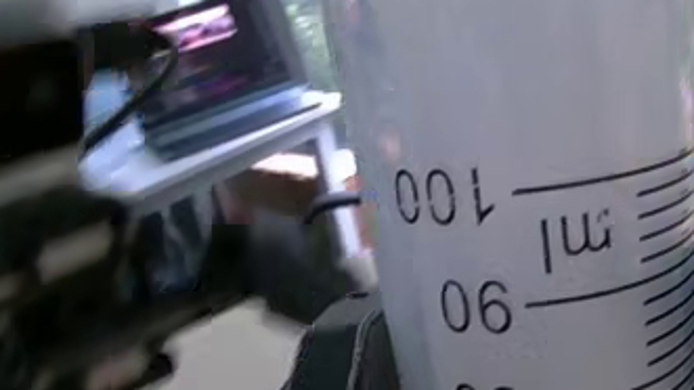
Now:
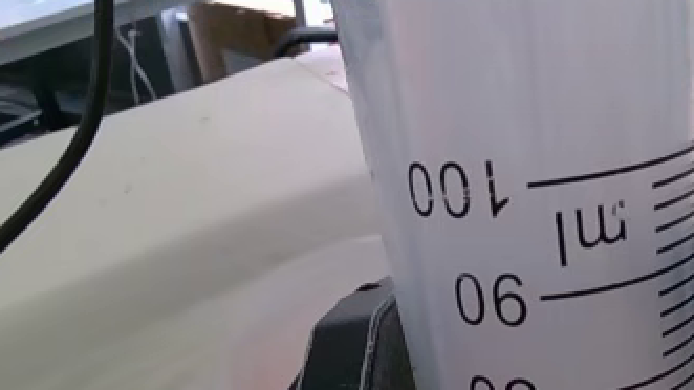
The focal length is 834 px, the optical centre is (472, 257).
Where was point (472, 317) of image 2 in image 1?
moved
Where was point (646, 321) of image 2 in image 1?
moved
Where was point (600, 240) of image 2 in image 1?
moved
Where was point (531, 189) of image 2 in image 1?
moved
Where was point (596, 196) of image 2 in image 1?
moved
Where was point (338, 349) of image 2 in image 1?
on the gripper
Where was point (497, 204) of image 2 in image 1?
moved
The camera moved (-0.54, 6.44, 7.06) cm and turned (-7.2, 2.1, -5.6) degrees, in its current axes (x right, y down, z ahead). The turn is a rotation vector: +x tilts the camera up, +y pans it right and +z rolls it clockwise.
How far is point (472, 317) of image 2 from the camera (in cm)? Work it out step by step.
Same point in image 1: it moved, so can't triangulate
Depth ≈ 7.4 cm
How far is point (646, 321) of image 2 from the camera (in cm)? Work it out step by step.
Same point in image 1: it moved, so can't triangulate
Depth ≈ 7.5 cm
